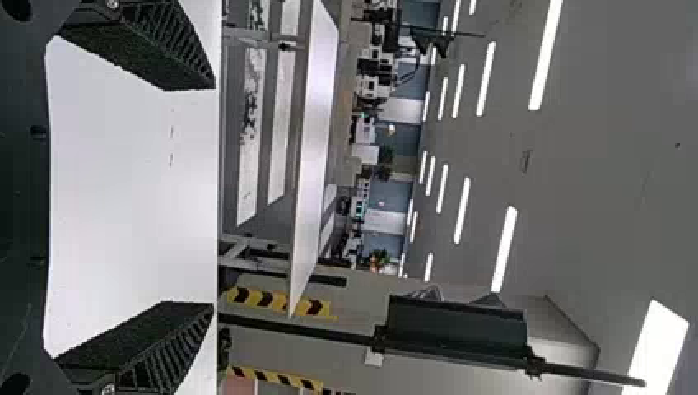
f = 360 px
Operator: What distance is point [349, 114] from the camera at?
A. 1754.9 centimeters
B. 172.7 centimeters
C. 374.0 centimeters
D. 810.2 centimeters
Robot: D.
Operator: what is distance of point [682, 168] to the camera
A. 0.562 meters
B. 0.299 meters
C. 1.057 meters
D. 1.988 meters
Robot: D.
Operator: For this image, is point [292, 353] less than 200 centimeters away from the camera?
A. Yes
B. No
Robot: B.
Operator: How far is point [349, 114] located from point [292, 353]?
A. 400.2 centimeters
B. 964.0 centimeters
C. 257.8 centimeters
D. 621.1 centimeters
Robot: D.
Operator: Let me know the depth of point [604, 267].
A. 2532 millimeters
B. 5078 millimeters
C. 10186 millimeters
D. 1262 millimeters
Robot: A.
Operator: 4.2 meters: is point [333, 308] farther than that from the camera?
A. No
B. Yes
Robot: A.
